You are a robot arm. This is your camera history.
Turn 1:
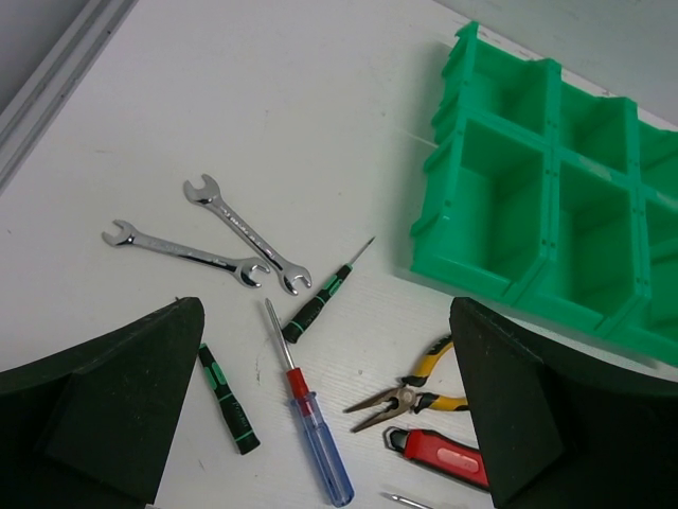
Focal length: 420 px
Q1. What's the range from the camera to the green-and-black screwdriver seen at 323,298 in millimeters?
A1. Roughly 394 mm

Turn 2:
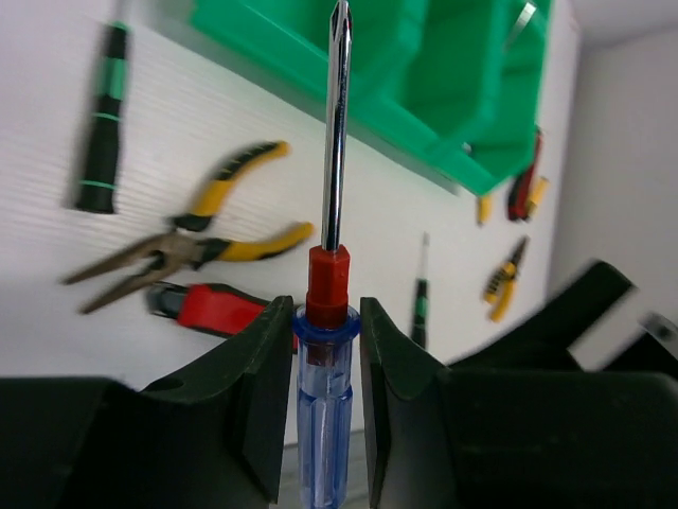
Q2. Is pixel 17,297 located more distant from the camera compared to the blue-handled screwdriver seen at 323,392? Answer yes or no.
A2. Yes

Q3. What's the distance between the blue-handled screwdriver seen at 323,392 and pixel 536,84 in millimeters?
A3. Roughly 437 mm

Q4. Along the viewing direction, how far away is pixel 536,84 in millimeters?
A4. Roughly 441 mm

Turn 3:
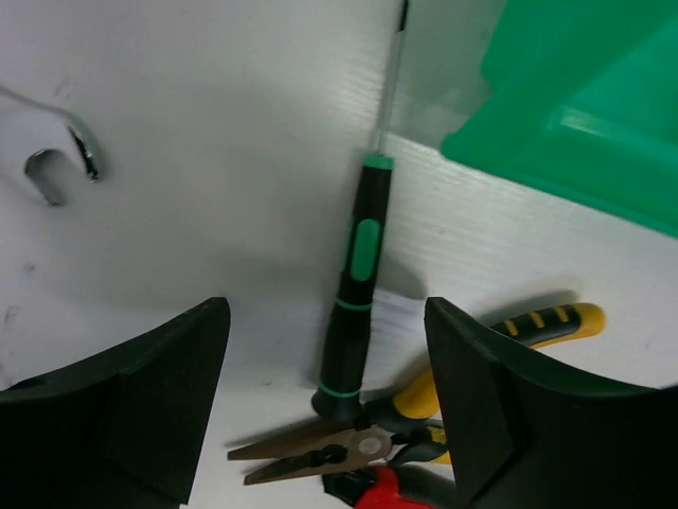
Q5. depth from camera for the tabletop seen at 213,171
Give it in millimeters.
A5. Roughly 129 mm

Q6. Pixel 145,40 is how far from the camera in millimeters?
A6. Roughly 114 mm

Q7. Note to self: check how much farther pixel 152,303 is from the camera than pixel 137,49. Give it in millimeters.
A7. Roughly 31 mm

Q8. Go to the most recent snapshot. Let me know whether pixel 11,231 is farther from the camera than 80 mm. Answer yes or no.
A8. Yes

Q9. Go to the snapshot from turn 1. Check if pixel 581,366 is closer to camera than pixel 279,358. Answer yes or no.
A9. Yes

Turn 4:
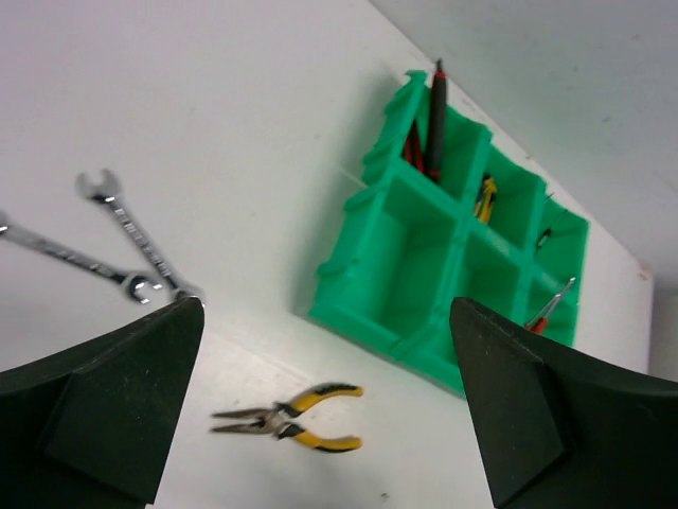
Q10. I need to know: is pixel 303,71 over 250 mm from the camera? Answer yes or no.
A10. Yes

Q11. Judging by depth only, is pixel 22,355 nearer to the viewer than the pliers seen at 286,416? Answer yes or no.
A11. Yes

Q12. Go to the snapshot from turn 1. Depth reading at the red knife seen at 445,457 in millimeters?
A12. Roughly 372 mm

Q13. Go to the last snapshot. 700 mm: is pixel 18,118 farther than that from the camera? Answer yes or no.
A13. No

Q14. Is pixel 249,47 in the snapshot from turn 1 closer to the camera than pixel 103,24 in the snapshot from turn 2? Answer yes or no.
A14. No

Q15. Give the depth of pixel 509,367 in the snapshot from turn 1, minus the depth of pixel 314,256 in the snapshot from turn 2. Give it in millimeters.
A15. -28 mm

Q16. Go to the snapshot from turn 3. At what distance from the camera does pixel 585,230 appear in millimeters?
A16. Roughly 148 mm

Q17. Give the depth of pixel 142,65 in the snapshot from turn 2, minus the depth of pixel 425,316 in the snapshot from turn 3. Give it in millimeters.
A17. 73 mm

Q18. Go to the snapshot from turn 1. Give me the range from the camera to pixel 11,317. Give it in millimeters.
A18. Roughly 325 mm

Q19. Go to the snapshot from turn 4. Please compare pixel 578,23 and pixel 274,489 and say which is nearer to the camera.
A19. Pixel 274,489

